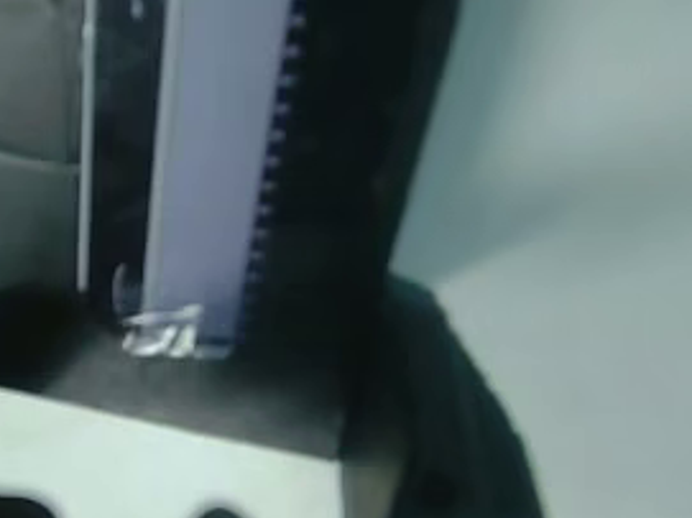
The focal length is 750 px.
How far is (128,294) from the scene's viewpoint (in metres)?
0.093

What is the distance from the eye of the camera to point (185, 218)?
0.292ft

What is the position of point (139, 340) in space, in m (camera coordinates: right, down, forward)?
(-0.026, 0.010, 0.095)

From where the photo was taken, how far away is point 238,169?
0.286 feet

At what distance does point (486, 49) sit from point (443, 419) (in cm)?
5.0

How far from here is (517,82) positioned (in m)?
0.109

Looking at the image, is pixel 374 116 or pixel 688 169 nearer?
pixel 374 116

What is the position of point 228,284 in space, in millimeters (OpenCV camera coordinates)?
(-14, 3, 93)

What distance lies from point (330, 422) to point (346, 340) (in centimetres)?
1.3

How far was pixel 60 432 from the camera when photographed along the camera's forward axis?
138mm

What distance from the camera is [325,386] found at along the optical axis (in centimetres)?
10.0

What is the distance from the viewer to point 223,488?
143 millimetres

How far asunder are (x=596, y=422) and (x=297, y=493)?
5.3 centimetres

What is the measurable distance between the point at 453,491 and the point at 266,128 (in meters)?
0.043

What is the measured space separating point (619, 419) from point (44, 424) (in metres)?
0.100

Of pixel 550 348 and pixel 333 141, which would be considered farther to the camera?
pixel 550 348

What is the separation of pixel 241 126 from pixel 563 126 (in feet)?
0.151

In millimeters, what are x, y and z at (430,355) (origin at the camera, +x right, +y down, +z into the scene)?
(10, 11, 90)

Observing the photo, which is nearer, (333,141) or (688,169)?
(333,141)

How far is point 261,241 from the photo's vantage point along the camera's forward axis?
0.298 feet

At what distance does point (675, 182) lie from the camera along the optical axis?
0.113m
